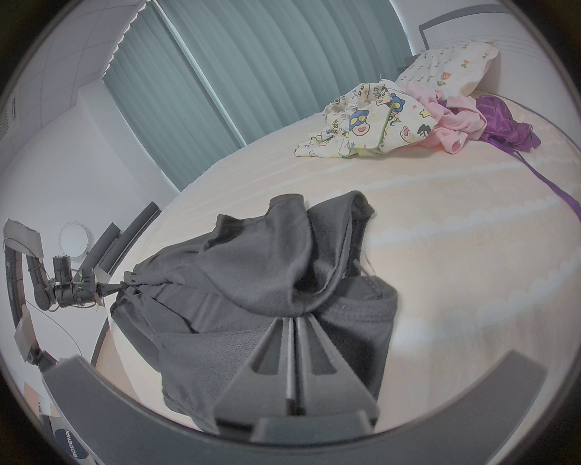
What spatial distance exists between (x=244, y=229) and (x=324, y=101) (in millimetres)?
1493

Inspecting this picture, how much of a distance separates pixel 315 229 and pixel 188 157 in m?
2.317

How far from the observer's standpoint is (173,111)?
1.264 meters

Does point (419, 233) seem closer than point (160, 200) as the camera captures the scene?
Yes

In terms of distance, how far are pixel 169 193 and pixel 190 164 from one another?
70.4 centimetres

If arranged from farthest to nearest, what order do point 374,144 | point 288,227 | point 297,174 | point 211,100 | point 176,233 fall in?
point 211,100 → point 176,233 → point 297,174 → point 374,144 → point 288,227

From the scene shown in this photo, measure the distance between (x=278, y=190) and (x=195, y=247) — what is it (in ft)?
0.547

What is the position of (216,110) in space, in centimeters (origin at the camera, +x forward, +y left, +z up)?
(126.7, 76.3, 125.3)

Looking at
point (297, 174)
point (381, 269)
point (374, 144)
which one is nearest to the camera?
point (381, 269)

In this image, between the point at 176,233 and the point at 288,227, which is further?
the point at 176,233

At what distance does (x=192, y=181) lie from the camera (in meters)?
2.027

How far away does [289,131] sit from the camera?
753 millimetres

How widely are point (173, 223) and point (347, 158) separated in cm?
58.9

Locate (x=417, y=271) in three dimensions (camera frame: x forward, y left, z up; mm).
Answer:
(91, -90, -28)

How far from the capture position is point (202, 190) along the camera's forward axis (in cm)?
64.6

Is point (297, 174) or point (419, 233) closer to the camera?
point (419, 233)

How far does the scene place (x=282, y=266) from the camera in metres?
0.121

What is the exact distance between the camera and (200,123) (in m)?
1.379

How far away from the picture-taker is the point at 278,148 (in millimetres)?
542

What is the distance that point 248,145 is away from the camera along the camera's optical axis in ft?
3.772

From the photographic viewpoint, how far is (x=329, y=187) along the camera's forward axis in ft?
0.680

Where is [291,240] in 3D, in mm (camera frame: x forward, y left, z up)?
(138, -1, -7)

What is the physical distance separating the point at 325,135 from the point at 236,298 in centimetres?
37.0
